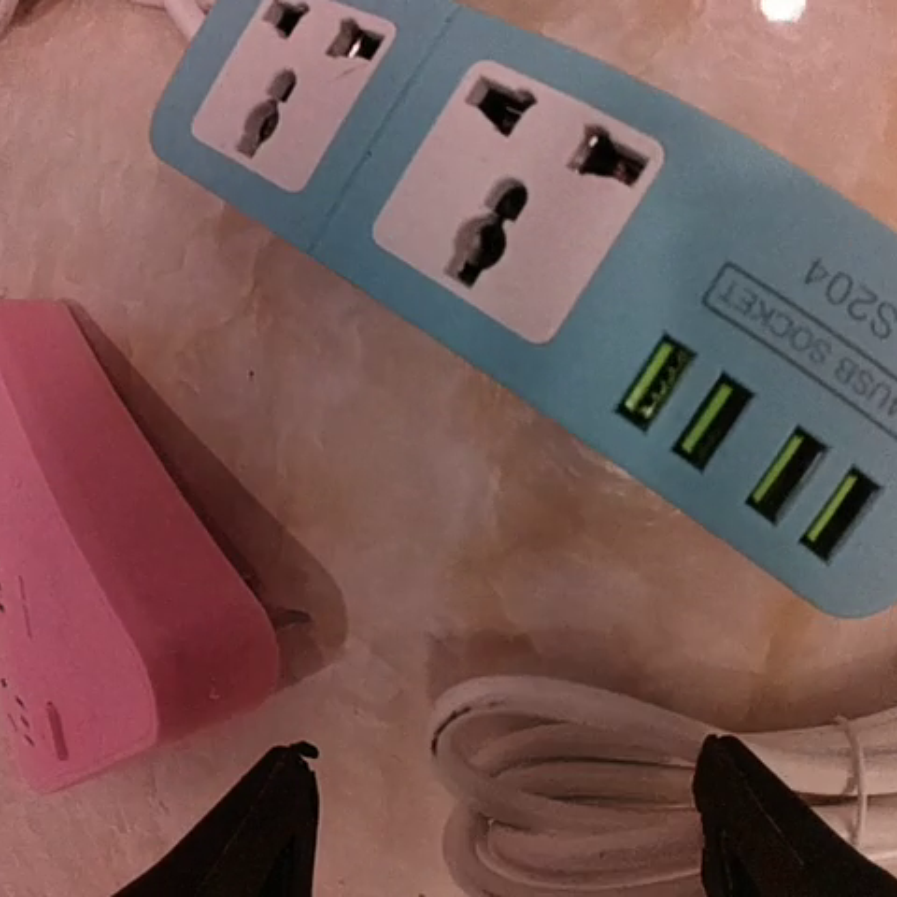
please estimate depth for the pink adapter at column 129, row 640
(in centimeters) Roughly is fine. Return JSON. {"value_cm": 10}
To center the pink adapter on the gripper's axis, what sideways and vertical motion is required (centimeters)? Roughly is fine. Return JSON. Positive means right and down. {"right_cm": -6, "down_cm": -1}
